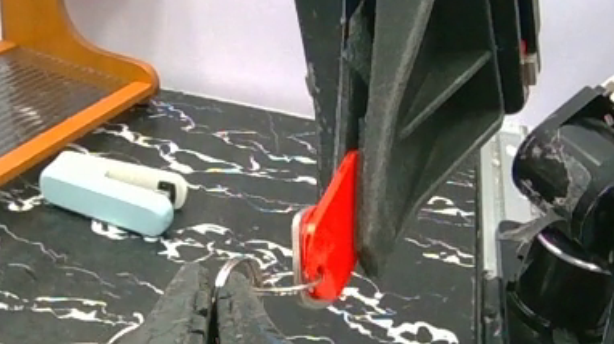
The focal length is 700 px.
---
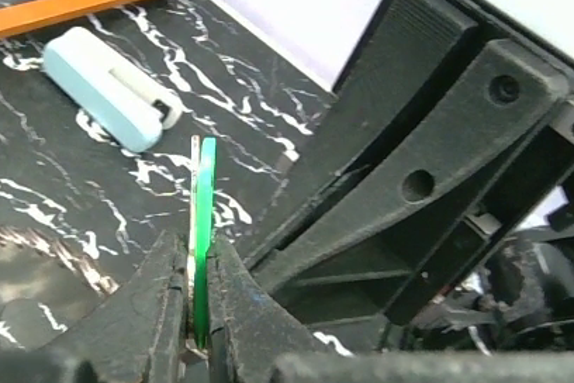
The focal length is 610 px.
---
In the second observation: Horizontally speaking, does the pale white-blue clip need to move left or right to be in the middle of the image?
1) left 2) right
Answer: 2
